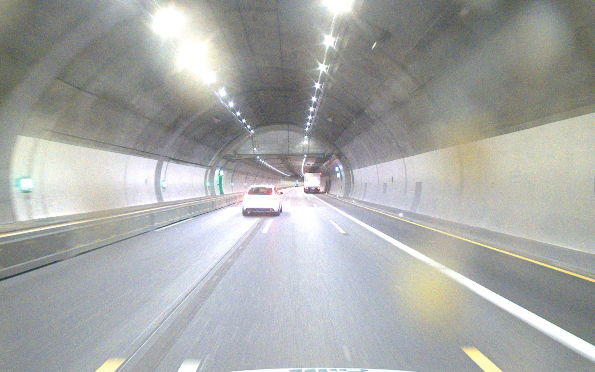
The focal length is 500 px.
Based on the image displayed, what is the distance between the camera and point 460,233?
15641mm

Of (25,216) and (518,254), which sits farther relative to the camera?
(25,216)

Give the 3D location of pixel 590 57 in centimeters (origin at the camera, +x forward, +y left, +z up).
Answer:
(1055, -606, 251)

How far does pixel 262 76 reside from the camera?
32.4 m

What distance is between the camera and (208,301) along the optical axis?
21.4ft

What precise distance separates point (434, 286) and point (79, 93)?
17.1 metres

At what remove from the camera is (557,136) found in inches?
509

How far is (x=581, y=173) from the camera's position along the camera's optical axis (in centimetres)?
1196

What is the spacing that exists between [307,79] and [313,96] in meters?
4.62

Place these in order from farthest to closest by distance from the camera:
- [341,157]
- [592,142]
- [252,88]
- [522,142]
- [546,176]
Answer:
[341,157] → [252,88] → [522,142] → [546,176] → [592,142]

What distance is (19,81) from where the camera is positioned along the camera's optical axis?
16028 millimetres

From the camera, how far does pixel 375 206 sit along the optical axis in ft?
113

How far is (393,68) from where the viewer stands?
69.5 feet

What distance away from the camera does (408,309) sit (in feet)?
20.7

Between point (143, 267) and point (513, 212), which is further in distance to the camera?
point (513, 212)

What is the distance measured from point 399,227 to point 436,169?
6716 mm

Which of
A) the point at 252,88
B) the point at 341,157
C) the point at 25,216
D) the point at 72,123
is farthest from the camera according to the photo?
the point at 341,157

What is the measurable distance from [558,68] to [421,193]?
1509cm

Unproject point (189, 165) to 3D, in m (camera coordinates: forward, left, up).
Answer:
(46.84, 10.56, 1.59)

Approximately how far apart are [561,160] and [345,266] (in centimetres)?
707

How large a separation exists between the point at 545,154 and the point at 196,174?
136 ft

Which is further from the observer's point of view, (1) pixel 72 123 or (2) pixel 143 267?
(1) pixel 72 123

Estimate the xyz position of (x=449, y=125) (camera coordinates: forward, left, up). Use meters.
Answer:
(20.42, -6.00, 2.26)
